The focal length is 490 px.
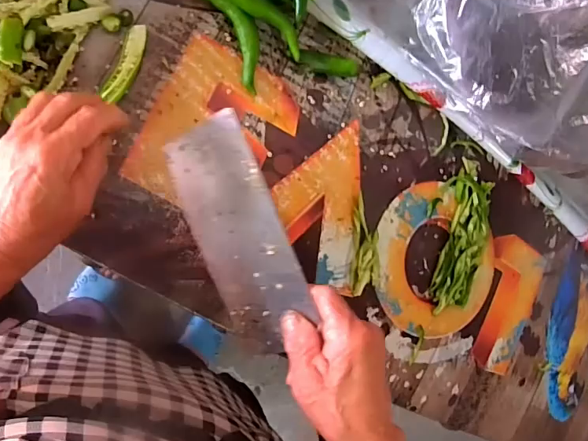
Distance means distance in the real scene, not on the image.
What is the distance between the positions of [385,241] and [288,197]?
0.101 metres

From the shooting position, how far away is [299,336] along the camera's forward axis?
0.322m

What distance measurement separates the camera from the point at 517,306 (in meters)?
0.495

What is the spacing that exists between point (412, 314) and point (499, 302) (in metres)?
0.121

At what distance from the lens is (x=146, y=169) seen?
14.11 inches

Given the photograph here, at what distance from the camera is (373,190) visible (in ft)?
1.404

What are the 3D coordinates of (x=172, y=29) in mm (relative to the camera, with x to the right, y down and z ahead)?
(-95, -158, 368)

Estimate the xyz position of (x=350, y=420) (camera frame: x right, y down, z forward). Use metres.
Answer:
(0.042, 0.124, 0.287)

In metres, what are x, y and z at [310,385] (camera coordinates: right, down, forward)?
(0.015, 0.104, 0.299)

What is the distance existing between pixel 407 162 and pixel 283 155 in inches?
4.81

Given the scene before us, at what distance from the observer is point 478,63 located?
0.347 metres

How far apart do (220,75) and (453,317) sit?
31.6 centimetres

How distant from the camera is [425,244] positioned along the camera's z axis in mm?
446

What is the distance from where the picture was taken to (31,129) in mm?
259

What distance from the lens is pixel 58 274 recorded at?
1047 millimetres

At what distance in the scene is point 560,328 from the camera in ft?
1.718

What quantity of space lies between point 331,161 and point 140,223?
167mm
